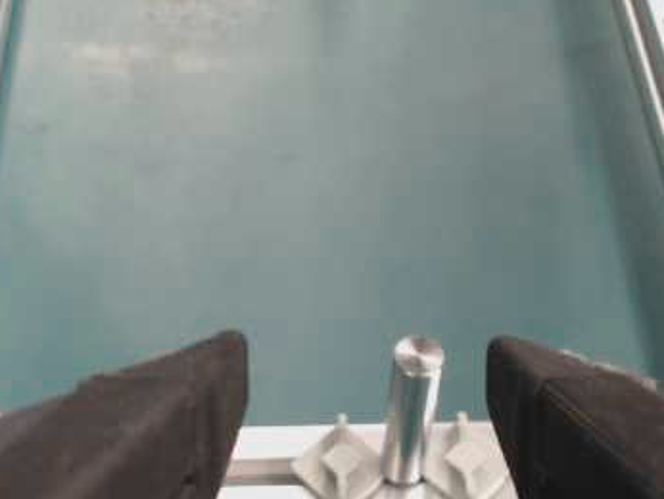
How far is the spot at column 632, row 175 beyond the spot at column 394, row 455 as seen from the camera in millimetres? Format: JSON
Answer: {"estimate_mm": 127}
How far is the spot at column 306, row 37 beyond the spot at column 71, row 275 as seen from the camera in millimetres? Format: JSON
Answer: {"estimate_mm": 84}
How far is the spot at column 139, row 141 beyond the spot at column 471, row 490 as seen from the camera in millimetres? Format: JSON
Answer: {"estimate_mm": 127}
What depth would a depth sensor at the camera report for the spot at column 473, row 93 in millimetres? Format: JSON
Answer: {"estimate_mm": 470}
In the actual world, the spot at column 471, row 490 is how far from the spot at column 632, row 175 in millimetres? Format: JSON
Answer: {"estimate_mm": 169}
